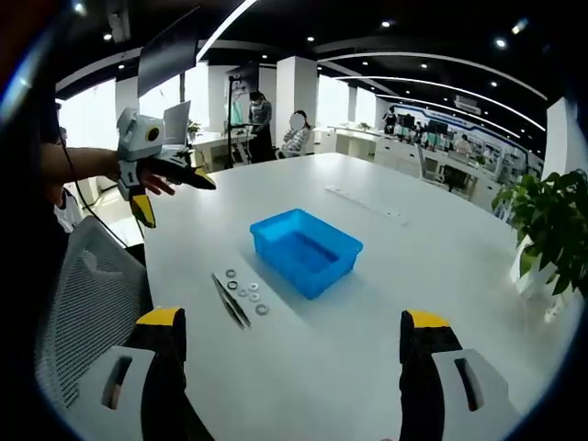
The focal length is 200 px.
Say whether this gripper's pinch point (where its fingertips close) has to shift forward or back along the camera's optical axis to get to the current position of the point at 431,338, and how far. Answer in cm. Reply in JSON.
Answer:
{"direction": "back", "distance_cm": 6.3}

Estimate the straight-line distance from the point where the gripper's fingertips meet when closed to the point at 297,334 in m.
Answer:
0.13

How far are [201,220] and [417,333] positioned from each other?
19.19 inches

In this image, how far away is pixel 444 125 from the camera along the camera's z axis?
3.28 meters

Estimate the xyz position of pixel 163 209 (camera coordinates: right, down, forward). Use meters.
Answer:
(-0.412, -0.049, 0.503)

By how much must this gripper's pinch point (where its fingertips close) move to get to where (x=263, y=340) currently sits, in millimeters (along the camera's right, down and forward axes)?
(-45, 85, 87)

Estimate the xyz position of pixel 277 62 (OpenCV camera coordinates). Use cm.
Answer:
(-44.6, -391.5, 347.5)

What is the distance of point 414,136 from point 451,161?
2203 millimetres

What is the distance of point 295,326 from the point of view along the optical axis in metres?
0.23

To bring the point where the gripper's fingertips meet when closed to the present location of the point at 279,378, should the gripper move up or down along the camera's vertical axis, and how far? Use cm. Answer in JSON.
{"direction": "down", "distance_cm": 11.3}

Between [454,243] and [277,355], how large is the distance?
0.51 m

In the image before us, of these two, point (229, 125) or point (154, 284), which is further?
point (229, 125)

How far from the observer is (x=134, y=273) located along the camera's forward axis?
261mm

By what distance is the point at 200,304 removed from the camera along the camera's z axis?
0.25 m

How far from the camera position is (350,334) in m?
0.22

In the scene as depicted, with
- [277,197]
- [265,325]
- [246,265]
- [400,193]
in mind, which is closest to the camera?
[265,325]

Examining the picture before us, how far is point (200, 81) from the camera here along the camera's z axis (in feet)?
9.66

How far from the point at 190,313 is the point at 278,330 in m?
0.13

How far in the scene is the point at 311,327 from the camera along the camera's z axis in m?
0.23

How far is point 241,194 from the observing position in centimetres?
60.0

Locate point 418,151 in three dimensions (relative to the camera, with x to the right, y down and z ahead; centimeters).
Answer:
(127.7, -76.4, 161.7)

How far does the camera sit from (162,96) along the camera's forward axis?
2.51 metres

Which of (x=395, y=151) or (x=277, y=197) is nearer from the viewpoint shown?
(x=277, y=197)

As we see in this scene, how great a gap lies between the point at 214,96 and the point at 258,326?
452.0 centimetres

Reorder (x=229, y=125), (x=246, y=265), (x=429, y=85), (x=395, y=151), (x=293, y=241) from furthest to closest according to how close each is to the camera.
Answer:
(x=429, y=85)
(x=395, y=151)
(x=229, y=125)
(x=293, y=241)
(x=246, y=265)

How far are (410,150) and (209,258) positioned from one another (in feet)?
8.90

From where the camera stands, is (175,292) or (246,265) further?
(246,265)
